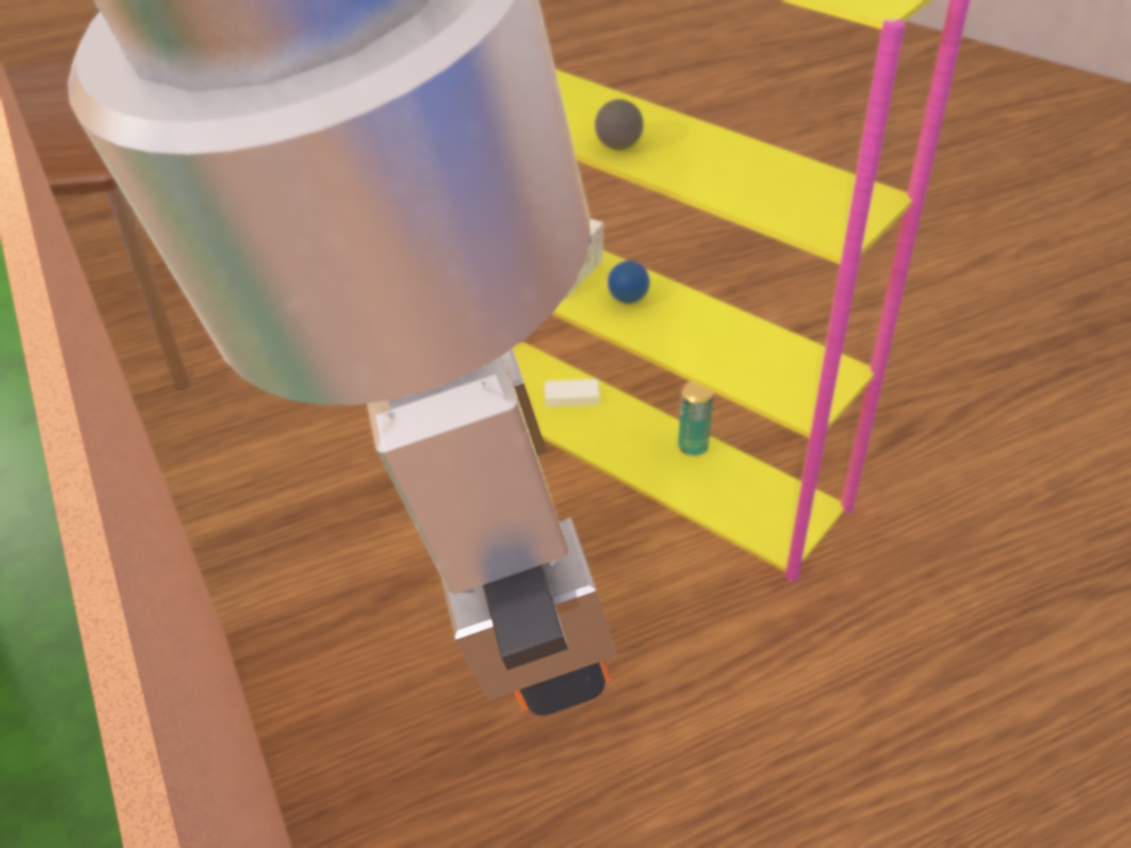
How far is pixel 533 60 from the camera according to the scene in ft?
0.567

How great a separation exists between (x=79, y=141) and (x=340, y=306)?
6.269 ft

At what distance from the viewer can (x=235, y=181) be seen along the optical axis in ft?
0.514

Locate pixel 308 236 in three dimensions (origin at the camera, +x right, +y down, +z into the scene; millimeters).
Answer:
(-37, -27, 164)

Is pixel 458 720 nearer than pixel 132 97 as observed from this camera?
No

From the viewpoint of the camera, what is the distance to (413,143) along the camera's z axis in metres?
0.158

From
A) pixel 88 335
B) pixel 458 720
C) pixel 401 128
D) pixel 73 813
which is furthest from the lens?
pixel 458 720

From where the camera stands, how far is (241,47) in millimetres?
152

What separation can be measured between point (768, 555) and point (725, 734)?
1.065 ft

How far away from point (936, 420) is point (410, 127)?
77.52 inches

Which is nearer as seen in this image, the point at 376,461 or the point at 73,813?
the point at 73,813

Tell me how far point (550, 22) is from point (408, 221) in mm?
3231

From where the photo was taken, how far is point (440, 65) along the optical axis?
6.11 inches

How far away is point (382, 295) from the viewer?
17.3 centimetres

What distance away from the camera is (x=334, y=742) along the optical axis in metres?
1.572

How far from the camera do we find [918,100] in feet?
9.291

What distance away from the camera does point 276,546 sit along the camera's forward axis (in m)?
1.830

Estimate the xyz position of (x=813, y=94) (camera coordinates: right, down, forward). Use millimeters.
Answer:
(628, -833, 2865)

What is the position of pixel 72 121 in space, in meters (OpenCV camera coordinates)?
(-0.835, -0.513, 1.917)

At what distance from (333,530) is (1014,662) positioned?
1.066 meters

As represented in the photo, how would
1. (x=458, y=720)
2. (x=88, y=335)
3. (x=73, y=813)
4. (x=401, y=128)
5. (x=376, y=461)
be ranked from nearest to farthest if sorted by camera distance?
(x=401, y=128)
(x=73, y=813)
(x=88, y=335)
(x=458, y=720)
(x=376, y=461)

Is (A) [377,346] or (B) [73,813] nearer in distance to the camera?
(A) [377,346]

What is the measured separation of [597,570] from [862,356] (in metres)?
0.717
